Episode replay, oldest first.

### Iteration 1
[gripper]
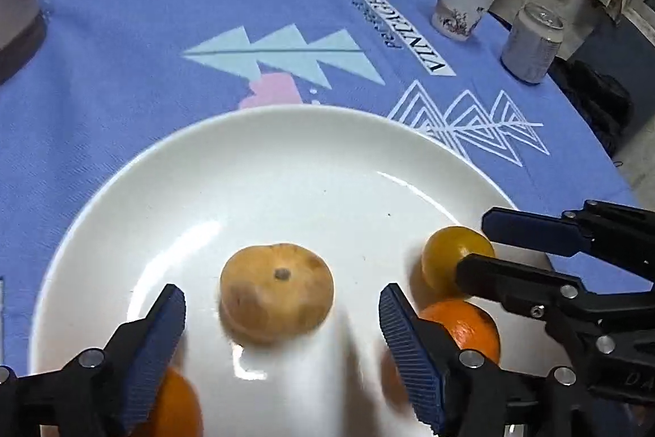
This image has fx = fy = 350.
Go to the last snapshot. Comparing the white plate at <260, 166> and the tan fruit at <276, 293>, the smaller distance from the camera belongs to the tan fruit.

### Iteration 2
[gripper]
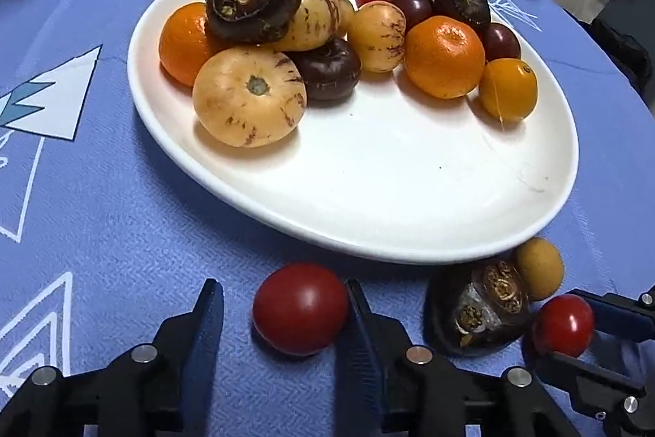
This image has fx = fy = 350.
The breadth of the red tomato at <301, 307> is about 2.9 cm.
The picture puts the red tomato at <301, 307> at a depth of 10.0 cm.
